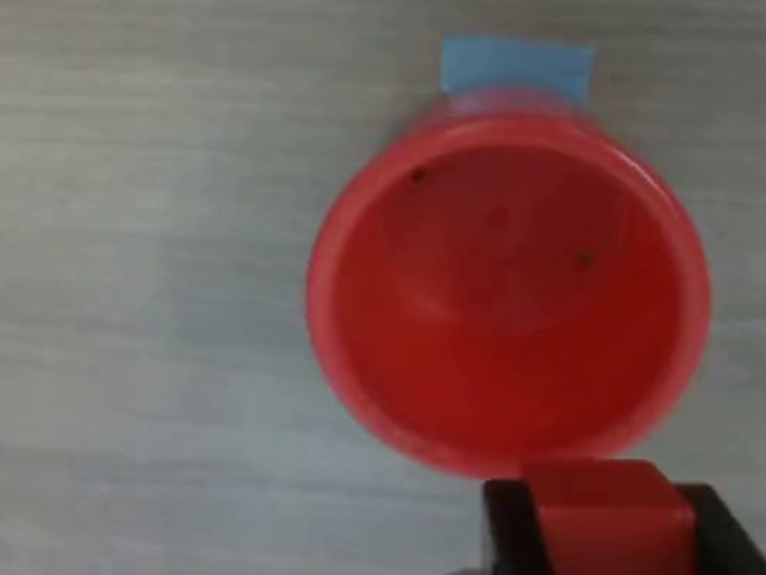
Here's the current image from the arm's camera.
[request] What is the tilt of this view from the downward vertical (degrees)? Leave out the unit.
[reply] 25
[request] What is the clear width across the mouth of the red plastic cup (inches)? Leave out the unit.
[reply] 3.4
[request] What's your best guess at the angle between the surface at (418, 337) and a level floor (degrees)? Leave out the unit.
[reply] 87
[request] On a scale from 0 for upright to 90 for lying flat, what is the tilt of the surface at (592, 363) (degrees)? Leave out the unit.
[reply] 2
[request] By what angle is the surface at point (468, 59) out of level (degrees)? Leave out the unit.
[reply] 0
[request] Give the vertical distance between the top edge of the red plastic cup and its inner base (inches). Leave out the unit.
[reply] 2.7
